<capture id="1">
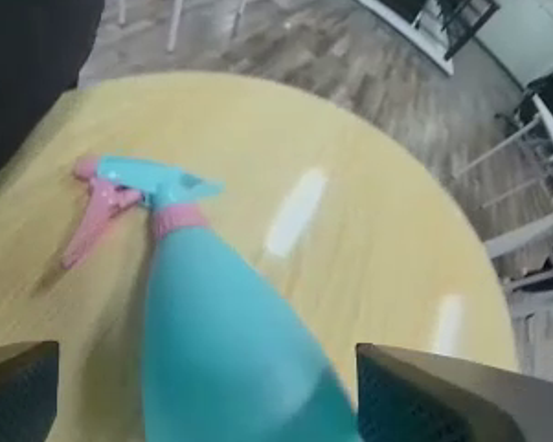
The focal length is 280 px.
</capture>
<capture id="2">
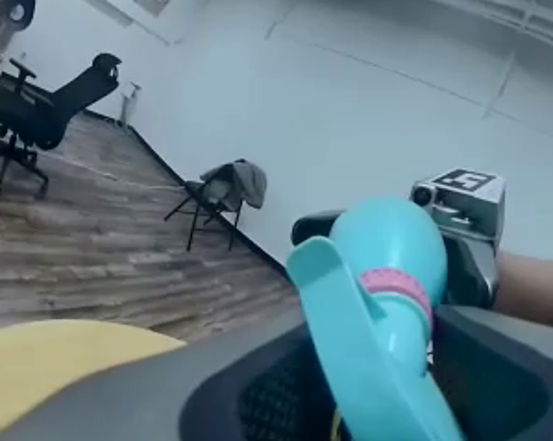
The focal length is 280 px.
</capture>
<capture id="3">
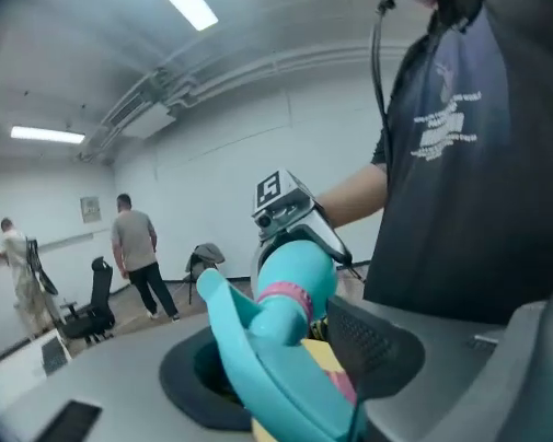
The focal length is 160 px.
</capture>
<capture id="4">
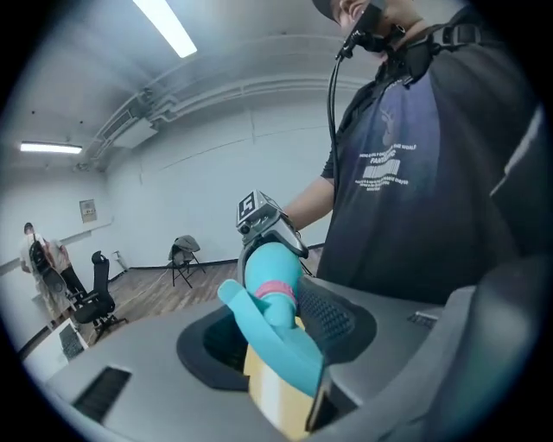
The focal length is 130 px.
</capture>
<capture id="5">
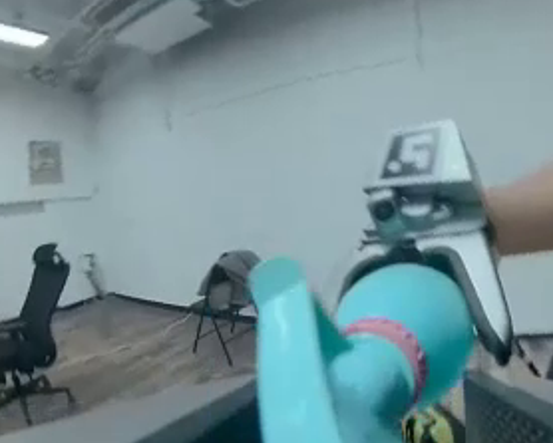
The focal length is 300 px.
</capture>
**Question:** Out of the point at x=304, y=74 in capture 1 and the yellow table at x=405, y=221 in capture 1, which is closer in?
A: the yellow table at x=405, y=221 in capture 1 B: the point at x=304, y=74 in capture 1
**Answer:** A: the yellow table at x=405, y=221 in capture 1

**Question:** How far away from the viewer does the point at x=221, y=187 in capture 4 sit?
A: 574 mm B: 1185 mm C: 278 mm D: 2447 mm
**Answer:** D: 2447 mm

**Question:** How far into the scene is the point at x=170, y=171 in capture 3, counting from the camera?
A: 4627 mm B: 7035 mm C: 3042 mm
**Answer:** C: 3042 mm

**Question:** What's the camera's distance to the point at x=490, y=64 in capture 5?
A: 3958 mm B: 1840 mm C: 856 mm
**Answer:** B: 1840 mm

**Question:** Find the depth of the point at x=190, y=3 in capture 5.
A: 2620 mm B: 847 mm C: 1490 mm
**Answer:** A: 2620 mm

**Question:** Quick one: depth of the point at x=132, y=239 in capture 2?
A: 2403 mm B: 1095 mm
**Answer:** A: 2403 mm

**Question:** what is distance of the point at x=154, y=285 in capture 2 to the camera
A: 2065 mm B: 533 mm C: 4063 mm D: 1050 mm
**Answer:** A: 2065 mm

